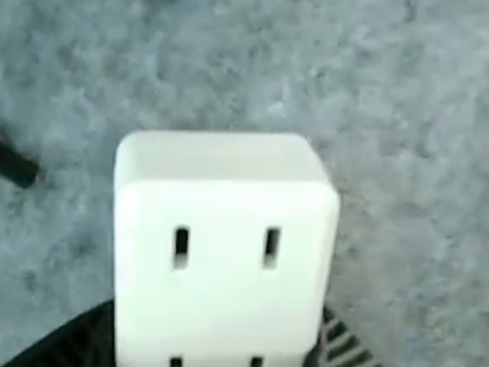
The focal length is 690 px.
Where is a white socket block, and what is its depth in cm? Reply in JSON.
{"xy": [223, 216], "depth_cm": 9.8}
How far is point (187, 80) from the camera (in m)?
0.10
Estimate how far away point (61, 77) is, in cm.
10.3
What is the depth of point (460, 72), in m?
0.11
